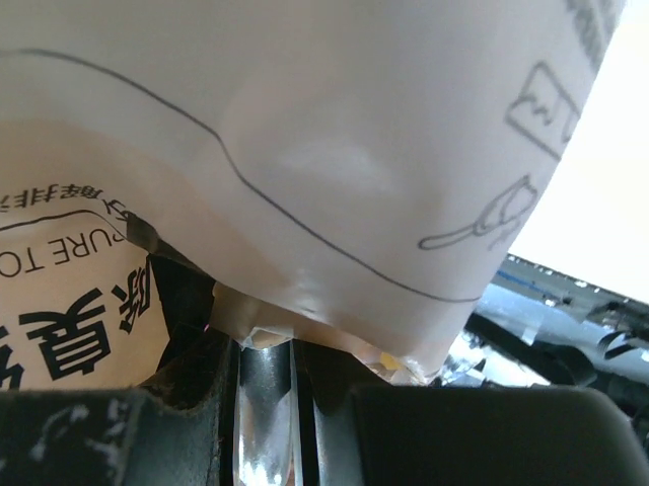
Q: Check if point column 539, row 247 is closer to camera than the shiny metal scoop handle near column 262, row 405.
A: No
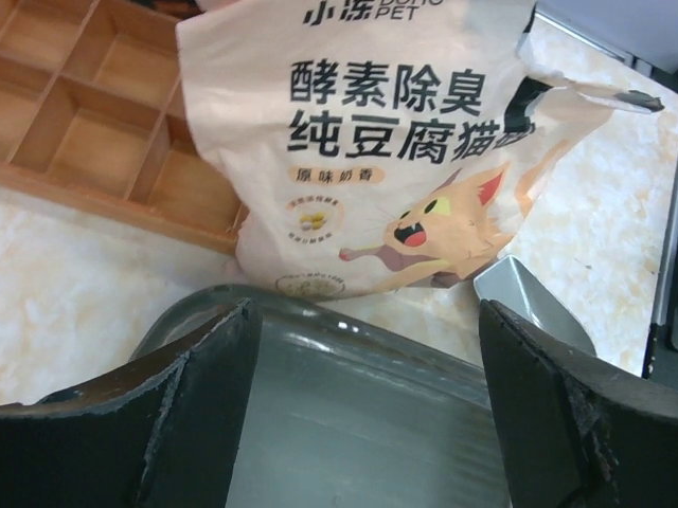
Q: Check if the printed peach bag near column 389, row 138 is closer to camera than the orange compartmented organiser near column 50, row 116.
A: Yes
